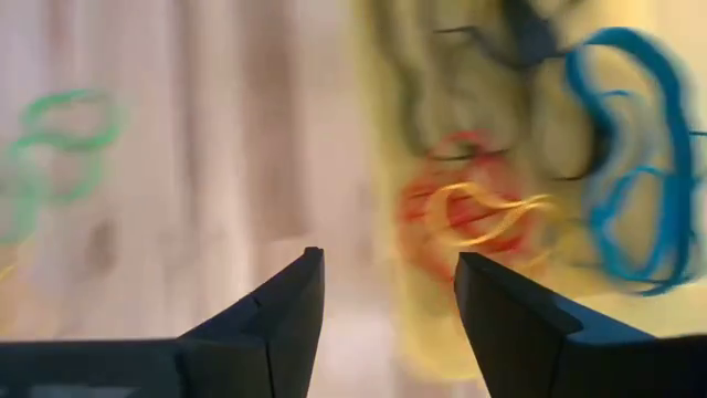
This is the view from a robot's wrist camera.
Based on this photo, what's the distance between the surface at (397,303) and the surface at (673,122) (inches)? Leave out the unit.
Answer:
7.3
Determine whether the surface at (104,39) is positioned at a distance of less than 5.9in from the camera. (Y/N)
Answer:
N.
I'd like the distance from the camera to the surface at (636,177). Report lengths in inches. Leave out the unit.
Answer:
7.9
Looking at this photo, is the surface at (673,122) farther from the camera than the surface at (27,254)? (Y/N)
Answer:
N.
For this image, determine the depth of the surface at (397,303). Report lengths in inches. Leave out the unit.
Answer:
8.5
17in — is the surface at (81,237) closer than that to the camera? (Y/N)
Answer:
Y.
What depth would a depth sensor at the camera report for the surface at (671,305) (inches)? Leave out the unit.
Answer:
7.7
